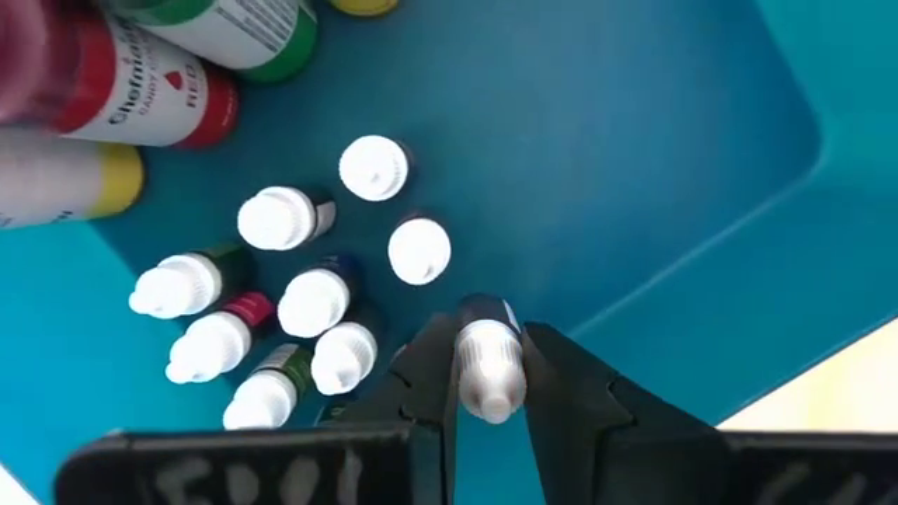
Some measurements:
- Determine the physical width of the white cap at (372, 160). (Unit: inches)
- 0.7 inches
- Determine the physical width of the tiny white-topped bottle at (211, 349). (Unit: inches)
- 0.7 inches
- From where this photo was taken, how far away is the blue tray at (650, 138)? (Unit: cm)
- 15.7 centimetres
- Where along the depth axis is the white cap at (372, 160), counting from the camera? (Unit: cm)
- 12.0 centimetres
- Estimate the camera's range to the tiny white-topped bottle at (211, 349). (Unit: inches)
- 5.1 inches
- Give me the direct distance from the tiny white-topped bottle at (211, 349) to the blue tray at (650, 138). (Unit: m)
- 0.156 metres
